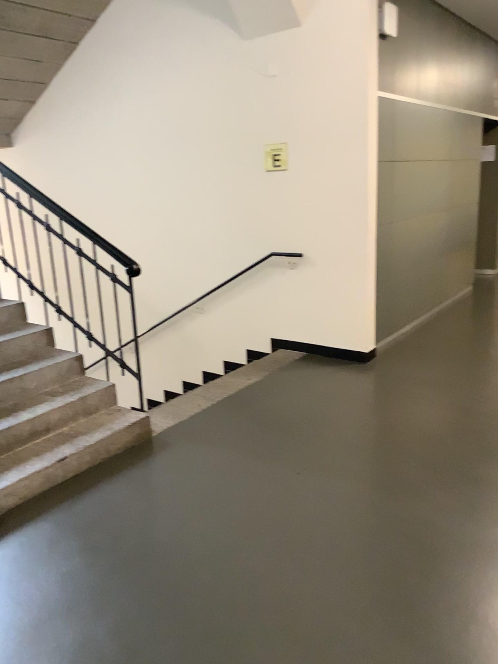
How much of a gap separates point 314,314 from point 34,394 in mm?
2396

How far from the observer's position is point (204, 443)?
326 centimetres

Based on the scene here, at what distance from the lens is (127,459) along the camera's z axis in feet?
10.2

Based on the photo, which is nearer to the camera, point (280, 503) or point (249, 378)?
point (280, 503)

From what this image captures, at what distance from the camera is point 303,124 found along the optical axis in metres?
4.35

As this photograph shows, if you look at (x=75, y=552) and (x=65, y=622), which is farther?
(x=75, y=552)

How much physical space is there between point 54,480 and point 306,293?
2.64m

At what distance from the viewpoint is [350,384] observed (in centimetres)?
409

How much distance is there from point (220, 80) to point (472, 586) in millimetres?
4256

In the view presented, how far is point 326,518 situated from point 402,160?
3.58 m

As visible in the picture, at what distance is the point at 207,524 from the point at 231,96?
11.9 ft

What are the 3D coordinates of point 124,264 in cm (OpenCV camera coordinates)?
(-73, -35, 325)

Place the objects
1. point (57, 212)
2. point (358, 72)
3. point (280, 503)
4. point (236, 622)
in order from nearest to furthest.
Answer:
point (236, 622) < point (280, 503) < point (57, 212) < point (358, 72)

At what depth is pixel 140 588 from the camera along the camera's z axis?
2086 mm

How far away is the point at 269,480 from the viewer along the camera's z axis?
9.27 ft

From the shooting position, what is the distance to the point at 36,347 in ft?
12.0

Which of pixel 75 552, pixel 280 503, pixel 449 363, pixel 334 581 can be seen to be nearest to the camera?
pixel 334 581

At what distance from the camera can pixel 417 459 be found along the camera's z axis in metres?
2.95

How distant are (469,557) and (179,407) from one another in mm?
2120

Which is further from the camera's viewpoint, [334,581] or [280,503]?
[280,503]

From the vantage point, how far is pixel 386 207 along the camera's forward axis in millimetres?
4871

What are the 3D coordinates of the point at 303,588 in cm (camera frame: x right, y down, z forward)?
(21, 98, 205)

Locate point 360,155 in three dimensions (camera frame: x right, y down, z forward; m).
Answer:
(0.85, -1.28, 4.17)
